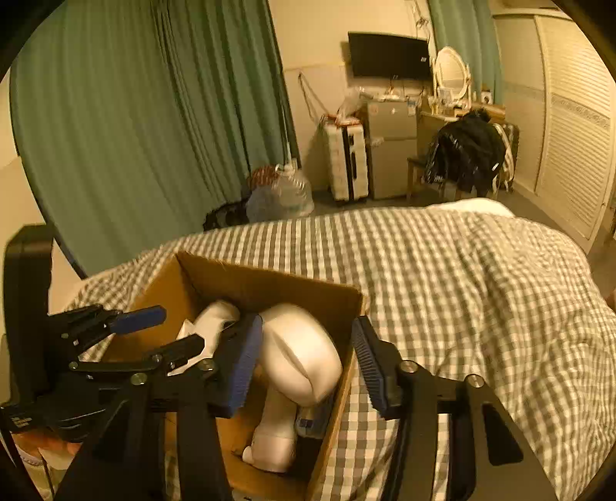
| lens-to-point at <272, 56> distance (metres) | 1.41 |
| d(the point at <147, 150>, the point at <290, 406>) (metres) | 1.57 |
| the point at <232, 119> depth estimate (metres) | 1.74 |
| straight-line distance the point at <403, 321> to the point at <178, 275> (metres) | 0.27 |
| larger camera distance the point at <401, 98> or the point at <178, 275> | point at <401, 98> |
